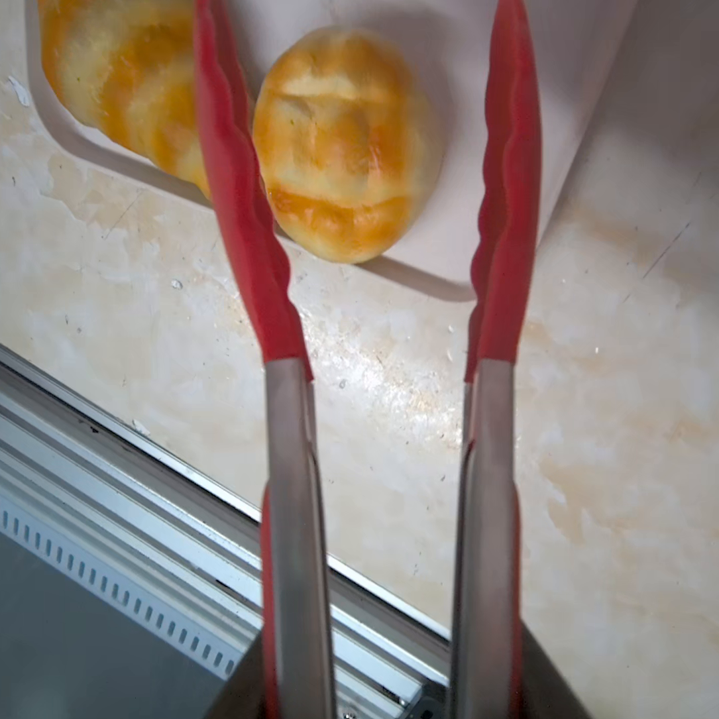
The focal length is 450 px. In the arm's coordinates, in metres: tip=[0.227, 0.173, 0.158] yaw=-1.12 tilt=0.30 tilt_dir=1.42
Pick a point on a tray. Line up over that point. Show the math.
Tray: pixel (438, 28)
Going straight down, the gripper lands at: (462, 405)
Gap right in the picture ≈ -0.018 m
Gap up in the picture ≈ 0.156 m
Picture right, in the arm's axes = (cos(yaw), sin(yaw)) = (cos(-1.12), sin(-1.12)) = (0.436, -0.900)
Picture up, in the arm's axes = (-sin(yaw), cos(yaw)) = (0.900, 0.436)
Move = gap right × picture right + gap up × picture up = -0.018 × (0.436, -0.900) + 0.156 × (0.900, 0.436) = (0.133, 0.084) m
Goal = tip + move = (0.227, 0.173) + (0.133, 0.084) = (0.360, 0.257) m
Distance to move = √(0.133² + 0.084²) = 0.157 m
Lined up to begin with (within 0.02 m)? 0.157 ≥ 0.02, so no
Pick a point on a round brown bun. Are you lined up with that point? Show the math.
Round brown bun: pixel (350, 150)
Going straight down, the gripper lands at: (462, 405)
Gap right in the picture ≈ -0.042 m
Gap up in the picture ≈ 0.107 m
Picture right, in the arm's axes = (cos(yaw), sin(yaw)) = (cos(-1.12), sin(-1.12)) = (0.436, -0.900)
Picture up, in the arm's axes = (-sin(yaw), cos(yaw)) = (0.900, 0.436)
Move = gap right × picture right + gap up × picture up = -0.042 × (0.436, -0.900) + 0.107 × (0.900, 0.436) = (0.078, 0.084) m
Goal = tip + move = (0.227, 0.173) + (0.078, 0.084) = (0.305, 0.257) m
Distance to move = √(0.078² + 0.084²) = 0.115 m
Lined up (within 0.02 m)? 0.115 ≥ 0.02, so no
